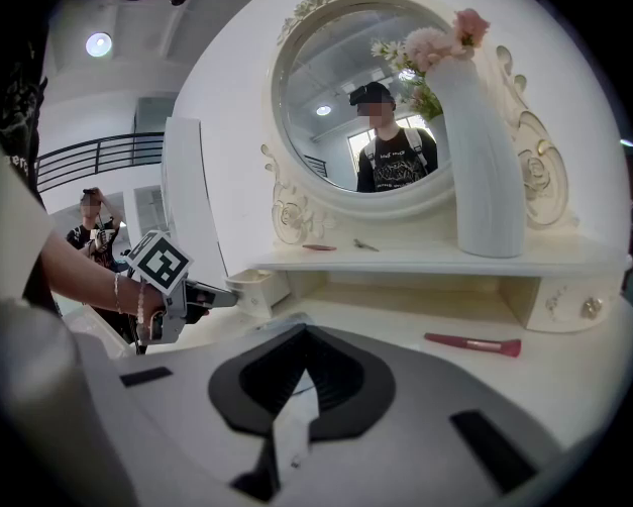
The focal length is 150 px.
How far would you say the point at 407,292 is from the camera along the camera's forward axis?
0.840 feet

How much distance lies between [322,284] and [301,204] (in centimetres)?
20.7

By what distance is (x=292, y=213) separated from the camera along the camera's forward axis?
1.244 ft

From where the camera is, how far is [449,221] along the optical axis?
20.0cm

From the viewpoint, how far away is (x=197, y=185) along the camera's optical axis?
0.790m

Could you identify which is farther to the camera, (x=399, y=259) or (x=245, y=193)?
(x=245, y=193)

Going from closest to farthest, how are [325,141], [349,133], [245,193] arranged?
[349,133]
[325,141]
[245,193]

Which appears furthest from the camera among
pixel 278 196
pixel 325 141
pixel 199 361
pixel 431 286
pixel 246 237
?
pixel 246 237

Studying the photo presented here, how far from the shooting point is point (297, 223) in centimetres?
39.2

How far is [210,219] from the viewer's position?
0.876 m

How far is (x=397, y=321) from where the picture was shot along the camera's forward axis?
0.634ft

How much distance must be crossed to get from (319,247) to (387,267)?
0.188 meters

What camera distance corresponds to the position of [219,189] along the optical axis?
0.692 metres

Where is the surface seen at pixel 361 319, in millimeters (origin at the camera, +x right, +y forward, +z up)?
(70, 219, -102)

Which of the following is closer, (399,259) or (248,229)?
(399,259)

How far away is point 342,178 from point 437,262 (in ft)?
0.815

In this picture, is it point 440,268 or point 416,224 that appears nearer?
point 440,268

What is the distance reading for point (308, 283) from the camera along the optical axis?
0.342 metres

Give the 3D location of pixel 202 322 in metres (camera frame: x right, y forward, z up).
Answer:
(-0.261, 0.284, -0.160)

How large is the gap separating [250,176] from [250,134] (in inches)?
5.73

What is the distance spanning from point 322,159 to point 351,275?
0.278 metres

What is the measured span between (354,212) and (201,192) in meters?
1.032

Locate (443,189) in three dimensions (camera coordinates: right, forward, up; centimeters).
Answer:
(19.5, 18.4, 9.8)
